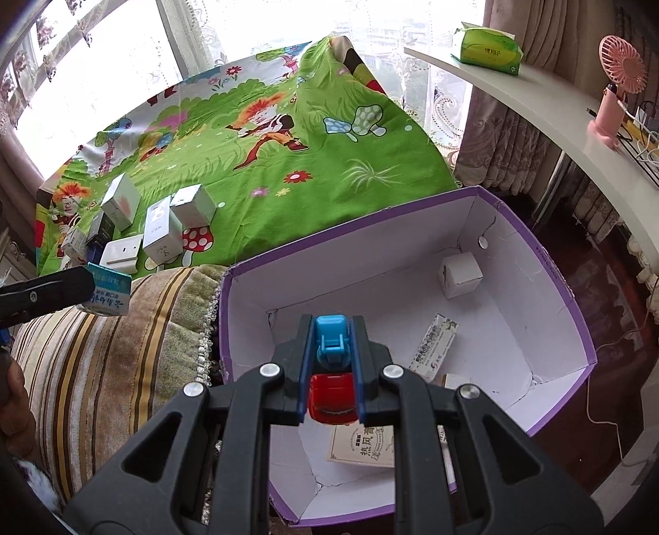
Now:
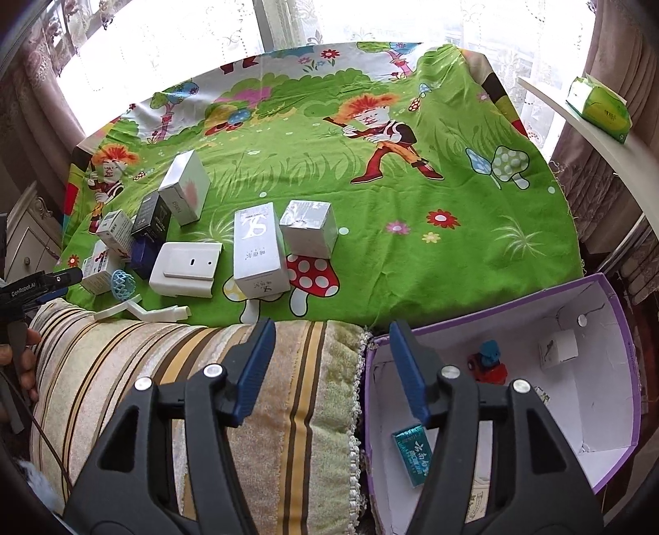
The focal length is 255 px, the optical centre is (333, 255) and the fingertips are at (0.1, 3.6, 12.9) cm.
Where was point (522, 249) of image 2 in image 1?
[366, 181]
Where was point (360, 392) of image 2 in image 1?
[216, 307]
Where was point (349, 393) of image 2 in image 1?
[203, 304]
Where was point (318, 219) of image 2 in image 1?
[192, 195]
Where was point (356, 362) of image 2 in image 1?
[215, 286]
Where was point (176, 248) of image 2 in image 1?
[114, 244]
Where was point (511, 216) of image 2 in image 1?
[358, 158]
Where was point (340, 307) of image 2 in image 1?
[212, 255]
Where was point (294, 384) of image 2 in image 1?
[162, 295]
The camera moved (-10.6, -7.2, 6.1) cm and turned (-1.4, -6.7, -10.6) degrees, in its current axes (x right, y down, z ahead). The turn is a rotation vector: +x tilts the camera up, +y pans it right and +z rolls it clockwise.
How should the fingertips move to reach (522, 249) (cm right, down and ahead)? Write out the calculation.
Same point in image 1: (366, 181)
Lens distortion: too large to triangulate
Depth by eye: about 20.4 cm
Right of the camera: about 18.9 cm
Down from the camera: about -0.6 cm
Offset = (right, down, depth) - fingertips = (18.9, -0.6, 20.4) - (0.1, 3.6, 12.9) = (18.8, -4.2, 7.5) cm
Would closing now pinch that exact spot? no
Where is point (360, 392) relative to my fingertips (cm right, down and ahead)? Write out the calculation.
Same point in image 1: (216, 307)
Lens distortion: too large to triangulate
Depth by eye: about 16.5 cm
Right of the camera: about 1.9 cm
Down from the camera: about 10.0 cm
Offset = (right, down, depth) - fingertips = (1.9, 10.0, 16.5) - (0.1, 3.6, 12.9) = (1.8, 6.4, 3.6) cm
Would closing now pinch that exact spot? no
